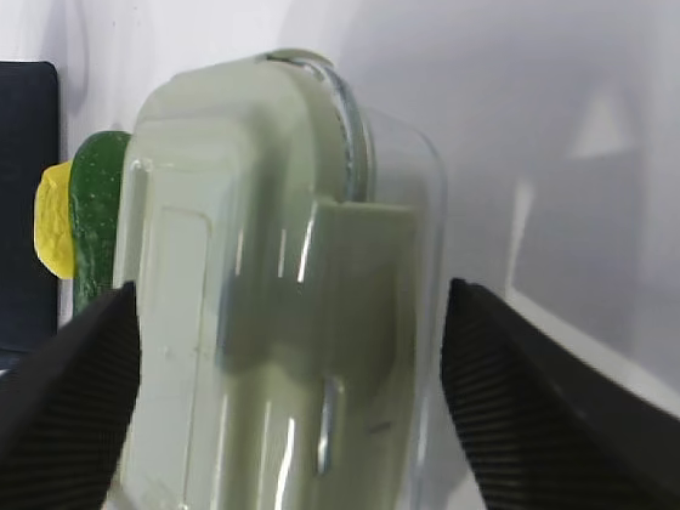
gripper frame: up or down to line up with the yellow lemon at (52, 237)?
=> down
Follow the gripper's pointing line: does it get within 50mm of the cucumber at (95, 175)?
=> Nope.
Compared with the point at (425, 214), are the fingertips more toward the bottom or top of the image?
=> Bottom.
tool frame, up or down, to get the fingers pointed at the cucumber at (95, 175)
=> down
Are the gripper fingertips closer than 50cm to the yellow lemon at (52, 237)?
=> Yep.
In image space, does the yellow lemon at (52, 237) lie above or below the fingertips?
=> Above.
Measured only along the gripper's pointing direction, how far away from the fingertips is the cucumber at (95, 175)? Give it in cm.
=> 16
